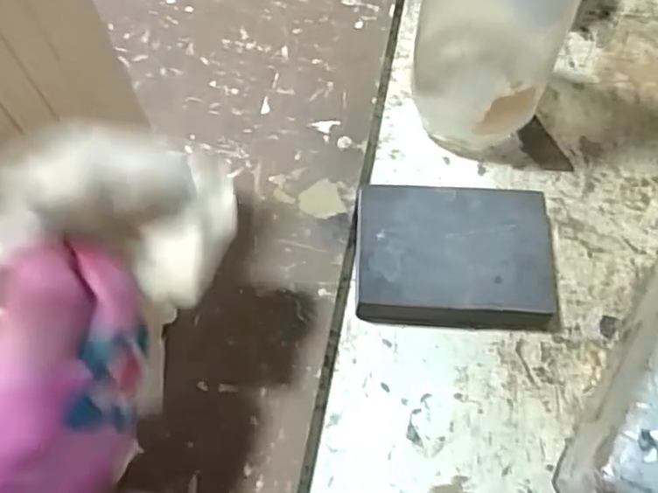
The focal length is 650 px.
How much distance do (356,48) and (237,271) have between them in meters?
0.162

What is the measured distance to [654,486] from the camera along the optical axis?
0.251m

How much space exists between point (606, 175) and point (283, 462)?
248mm

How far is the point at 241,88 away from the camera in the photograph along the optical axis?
1.274ft

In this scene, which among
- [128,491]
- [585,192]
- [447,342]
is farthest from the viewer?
[585,192]

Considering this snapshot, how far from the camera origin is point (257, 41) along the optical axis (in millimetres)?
403

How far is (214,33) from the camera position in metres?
0.405

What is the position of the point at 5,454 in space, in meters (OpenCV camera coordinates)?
(-0.091, 0.059, 0.181)

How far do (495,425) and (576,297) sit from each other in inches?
3.34

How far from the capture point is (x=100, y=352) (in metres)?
0.202

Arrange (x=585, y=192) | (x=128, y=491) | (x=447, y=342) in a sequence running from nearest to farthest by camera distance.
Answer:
1. (x=128, y=491)
2. (x=447, y=342)
3. (x=585, y=192)

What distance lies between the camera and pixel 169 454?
0.301m

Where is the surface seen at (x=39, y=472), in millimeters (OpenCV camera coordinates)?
(-86, 67, 192)

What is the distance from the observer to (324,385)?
0.330 metres

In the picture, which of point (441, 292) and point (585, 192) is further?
point (585, 192)

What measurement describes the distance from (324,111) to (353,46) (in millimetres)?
52

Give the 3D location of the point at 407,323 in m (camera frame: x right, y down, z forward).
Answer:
(0.042, 0.041, 0.343)

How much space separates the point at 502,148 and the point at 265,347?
18.7cm

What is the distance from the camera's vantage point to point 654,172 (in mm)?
382

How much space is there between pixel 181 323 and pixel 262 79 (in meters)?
0.159

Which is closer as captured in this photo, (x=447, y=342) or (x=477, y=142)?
(x=447, y=342)

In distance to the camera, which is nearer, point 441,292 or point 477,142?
point 441,292

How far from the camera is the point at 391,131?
39.3cm
